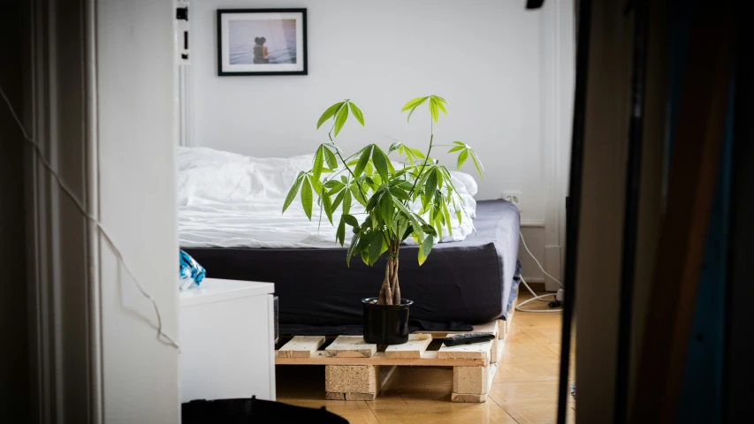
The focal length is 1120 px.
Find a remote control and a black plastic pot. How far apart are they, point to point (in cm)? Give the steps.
Remote control: at (467, 338), depth ≈ 326.1 cm
Black plastic pot: at (385, 321), depth ≈ 325.9 cm
Offset in the image plane ≈ 24.2 cm
Depth offset = 326.1 - 325.9 = 0.2 cm
Straight-line distance = √(offset in the image plane² + depth offset²) = √(24.2² + 0.2²) = 24.2 cm
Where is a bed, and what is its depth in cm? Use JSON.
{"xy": [324, 267], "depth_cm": 339.8}
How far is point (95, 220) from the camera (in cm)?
211.4
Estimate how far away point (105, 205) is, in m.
2.129
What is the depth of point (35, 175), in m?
2.109
